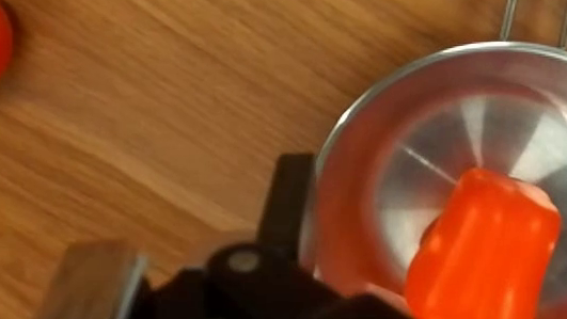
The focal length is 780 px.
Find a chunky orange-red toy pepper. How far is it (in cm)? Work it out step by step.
Location: (474, 274)
Opposite edges: (423, 240), (543, 279)
Span in the image = sqrt((543 - 423)**2 + (279 - 240)**2) = 126 px
True span ~ 4.1 cm
Distance = focal length * true span / span in the image = 780 * 4.1 / 126 = 25.4 cm
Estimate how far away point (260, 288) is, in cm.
10.8
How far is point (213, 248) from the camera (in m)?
0.31
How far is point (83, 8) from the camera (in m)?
0.29
